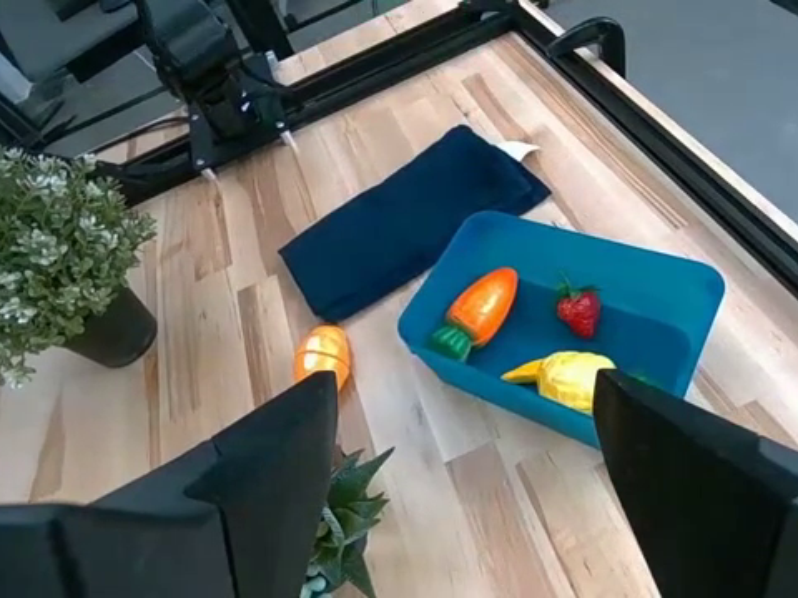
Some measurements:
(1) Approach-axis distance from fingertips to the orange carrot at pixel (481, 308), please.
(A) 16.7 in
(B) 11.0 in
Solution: B
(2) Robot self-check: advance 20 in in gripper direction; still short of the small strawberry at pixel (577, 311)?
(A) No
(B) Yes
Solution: A
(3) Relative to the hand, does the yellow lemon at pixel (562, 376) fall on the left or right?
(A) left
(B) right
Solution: B
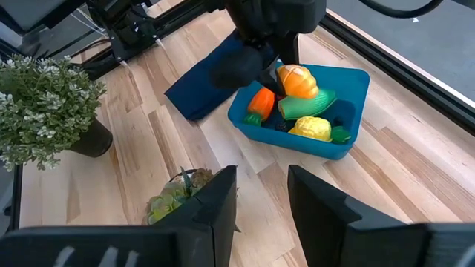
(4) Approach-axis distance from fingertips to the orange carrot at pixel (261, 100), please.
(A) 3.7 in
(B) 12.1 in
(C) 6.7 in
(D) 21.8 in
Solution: B
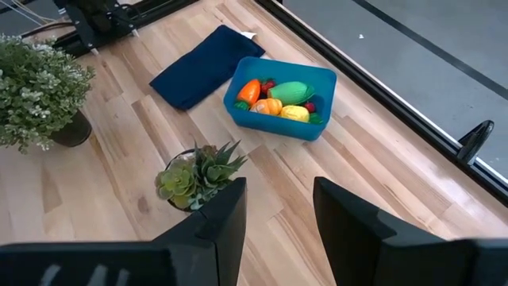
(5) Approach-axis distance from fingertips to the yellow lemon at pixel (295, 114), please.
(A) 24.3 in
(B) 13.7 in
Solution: B
